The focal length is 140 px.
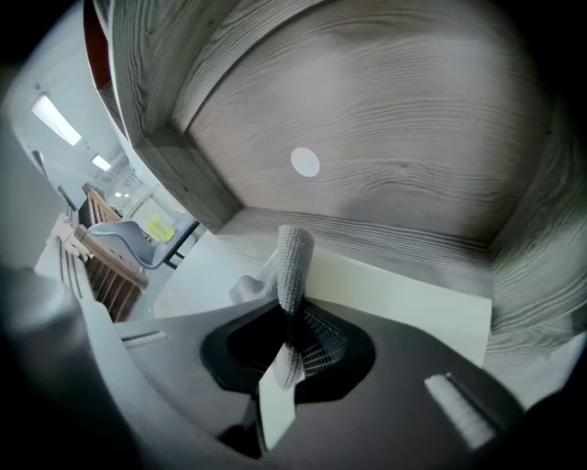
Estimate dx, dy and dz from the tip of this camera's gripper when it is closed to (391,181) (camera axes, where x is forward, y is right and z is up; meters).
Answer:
(0.040, 0.129, 0.115)

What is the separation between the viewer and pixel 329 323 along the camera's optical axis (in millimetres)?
67

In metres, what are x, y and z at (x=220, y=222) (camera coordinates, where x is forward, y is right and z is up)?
(0.407, -0.230, 0.026)

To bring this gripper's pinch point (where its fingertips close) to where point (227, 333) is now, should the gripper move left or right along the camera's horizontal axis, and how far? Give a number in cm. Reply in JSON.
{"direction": "left", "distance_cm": 2.4}

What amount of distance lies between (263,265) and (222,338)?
0.679 ft

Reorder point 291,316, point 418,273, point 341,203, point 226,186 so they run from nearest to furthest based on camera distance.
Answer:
point 291,316
point 418,273
point 341,203
point 226,186

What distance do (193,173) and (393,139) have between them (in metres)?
0.43

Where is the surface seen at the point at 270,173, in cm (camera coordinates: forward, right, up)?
(25.6, -4.6, 11.1)

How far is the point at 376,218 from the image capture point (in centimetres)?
20.4

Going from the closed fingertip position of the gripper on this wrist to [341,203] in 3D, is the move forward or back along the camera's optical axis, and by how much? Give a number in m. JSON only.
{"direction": "forward", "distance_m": 0.117}

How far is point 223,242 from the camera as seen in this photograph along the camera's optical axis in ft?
1.17

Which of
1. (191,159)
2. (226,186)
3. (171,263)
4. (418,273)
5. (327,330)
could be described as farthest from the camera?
(171,263)

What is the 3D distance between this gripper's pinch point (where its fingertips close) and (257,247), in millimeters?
199

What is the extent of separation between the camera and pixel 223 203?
39.9cm

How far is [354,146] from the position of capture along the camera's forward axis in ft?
0.46

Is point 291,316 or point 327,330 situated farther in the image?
point 291,316

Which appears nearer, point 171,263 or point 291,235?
point 291,235

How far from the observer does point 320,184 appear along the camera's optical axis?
21.5 centimetres

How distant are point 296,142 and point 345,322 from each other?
0.21 m

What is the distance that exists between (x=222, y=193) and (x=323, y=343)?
43.8 centimetres

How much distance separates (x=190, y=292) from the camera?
28.3 centimetres

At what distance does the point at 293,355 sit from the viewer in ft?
0.29

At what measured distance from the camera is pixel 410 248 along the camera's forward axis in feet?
0.54

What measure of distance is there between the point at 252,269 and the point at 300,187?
0.590 ft

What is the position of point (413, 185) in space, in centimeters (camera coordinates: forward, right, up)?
(13.3, 14.5, 5.5)

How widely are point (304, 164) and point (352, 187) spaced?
0.08 meters
